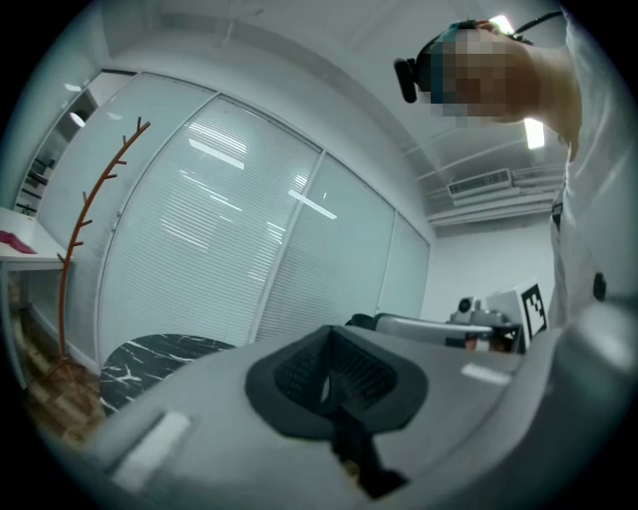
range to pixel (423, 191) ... 99.7 inches
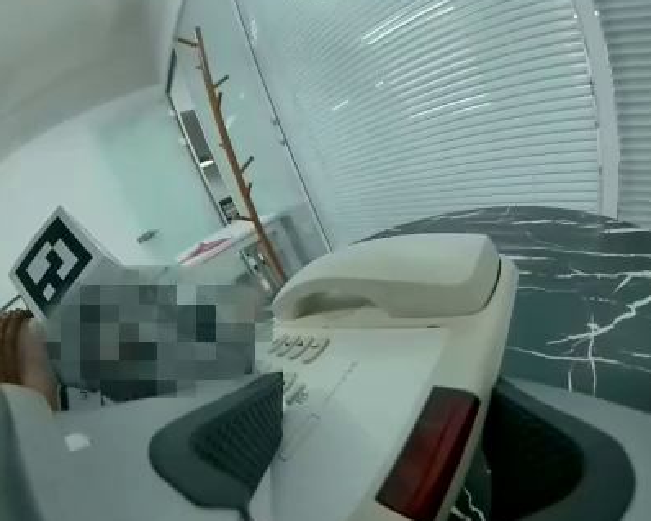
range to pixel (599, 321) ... 6.6 inches
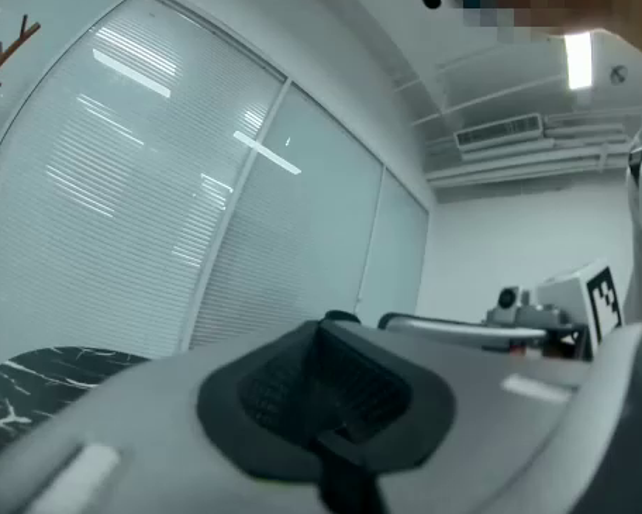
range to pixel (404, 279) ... 93.5 inches
